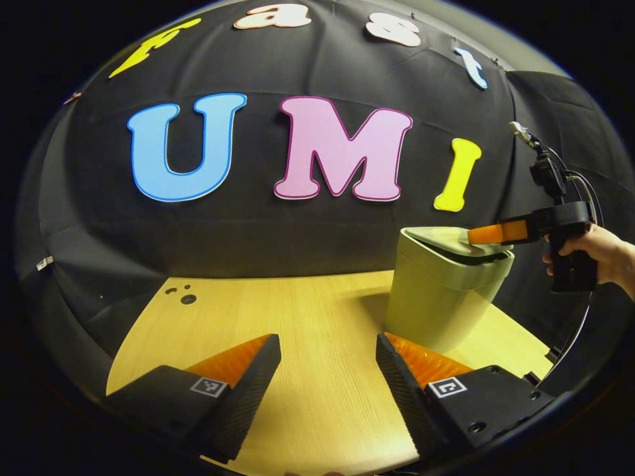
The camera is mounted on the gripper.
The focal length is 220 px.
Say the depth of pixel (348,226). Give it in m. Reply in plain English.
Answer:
Pixel (348,226) has a depth from the camera of 0.582 m.
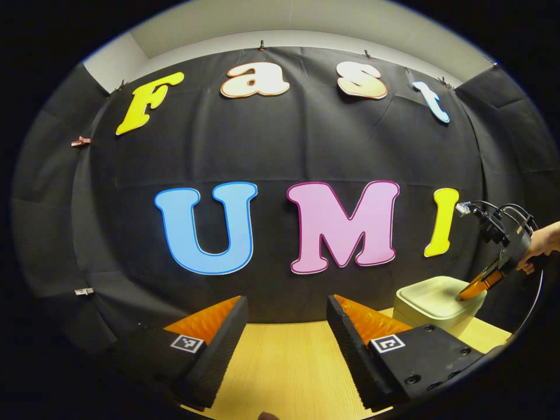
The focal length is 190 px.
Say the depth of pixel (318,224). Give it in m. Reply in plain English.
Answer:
Pixel (318,224) has a depth from the camera of 0.485 m.
